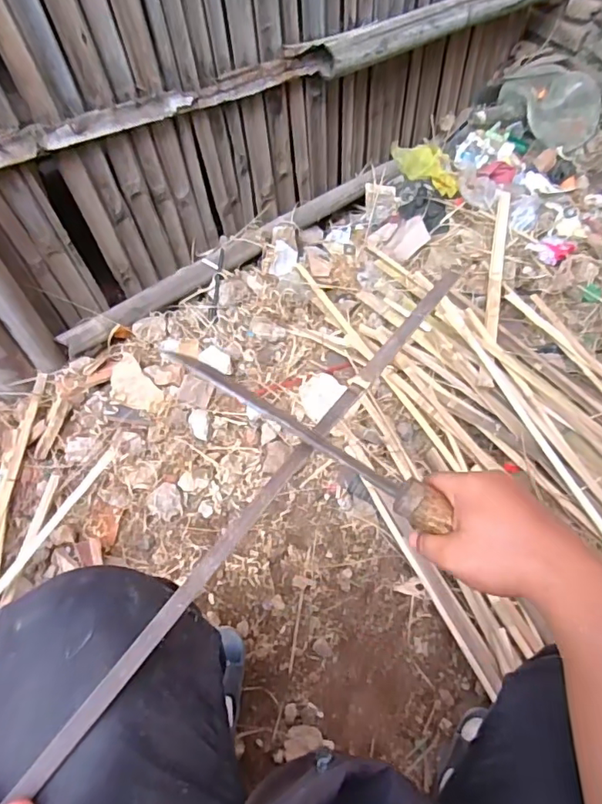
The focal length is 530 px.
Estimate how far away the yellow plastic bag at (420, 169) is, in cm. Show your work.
Endpoints: (391, 150), (459, 184)
True span: about 17.9 cm
Apparent span = sqrt((459 - 391)^2 + (184 - 150)^2) = 76 px
Depth = focal length * true span / apparent span = 530 * 17.9 / 76 = 124.8 cm
